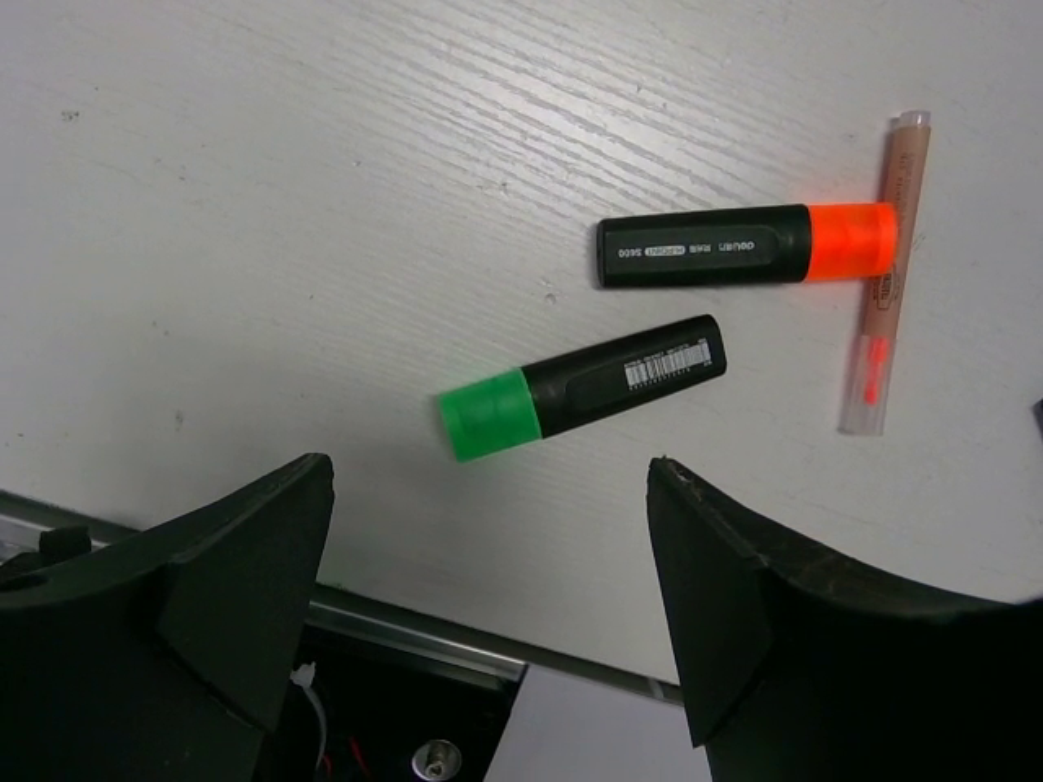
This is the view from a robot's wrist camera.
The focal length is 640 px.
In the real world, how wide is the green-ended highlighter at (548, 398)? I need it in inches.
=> about 1.0 inches
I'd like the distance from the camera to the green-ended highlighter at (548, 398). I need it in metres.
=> about 0.223 metres
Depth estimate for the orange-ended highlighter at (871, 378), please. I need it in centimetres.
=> about 24.3 centimetres
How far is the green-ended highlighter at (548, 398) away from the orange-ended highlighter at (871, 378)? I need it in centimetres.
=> about 12.7 centimetres
